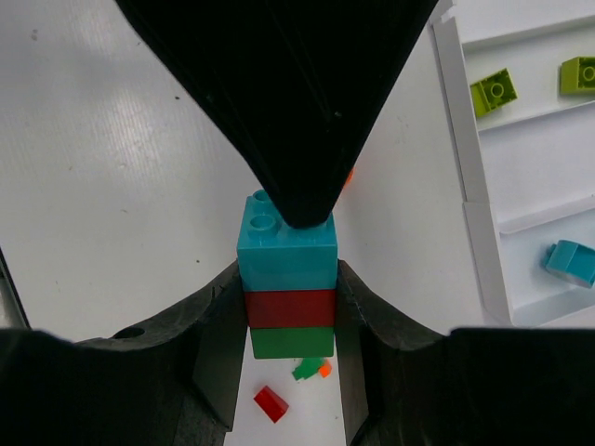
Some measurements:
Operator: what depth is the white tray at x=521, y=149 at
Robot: 15.0 in
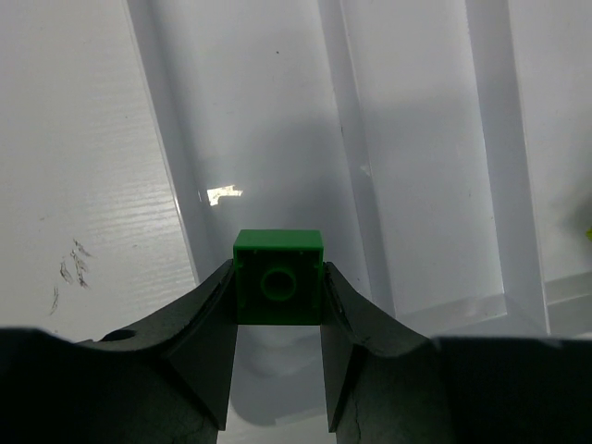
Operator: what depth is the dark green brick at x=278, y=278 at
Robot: 5.2 in
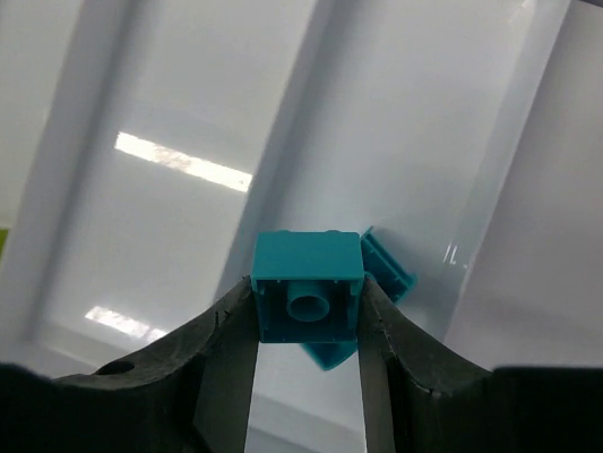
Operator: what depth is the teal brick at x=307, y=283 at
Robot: 5.0 in
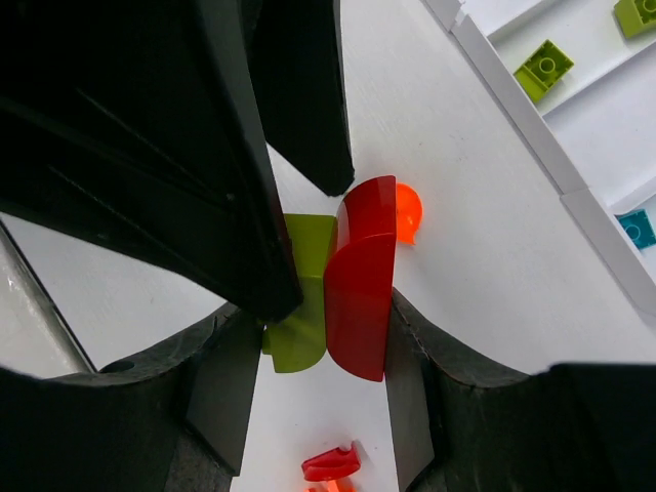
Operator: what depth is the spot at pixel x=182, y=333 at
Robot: 3.8 in
